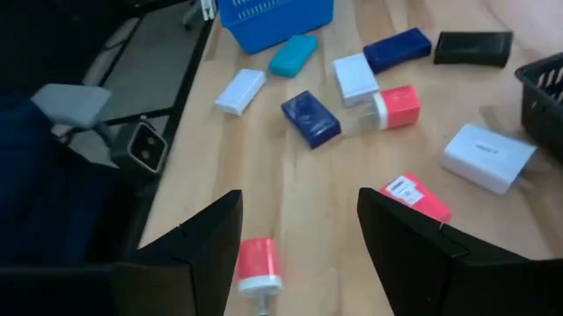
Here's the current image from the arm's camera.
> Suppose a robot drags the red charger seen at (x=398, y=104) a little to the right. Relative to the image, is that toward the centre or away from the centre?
away from the centre
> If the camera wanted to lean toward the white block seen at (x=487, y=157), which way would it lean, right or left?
right
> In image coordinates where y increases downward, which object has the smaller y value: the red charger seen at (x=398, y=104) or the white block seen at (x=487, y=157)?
the red charger
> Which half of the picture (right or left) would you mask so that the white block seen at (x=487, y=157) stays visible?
left
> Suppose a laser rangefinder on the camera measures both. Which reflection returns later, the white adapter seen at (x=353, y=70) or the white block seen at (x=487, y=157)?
the white adapter
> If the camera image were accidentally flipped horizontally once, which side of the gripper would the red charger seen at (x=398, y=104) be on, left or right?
left
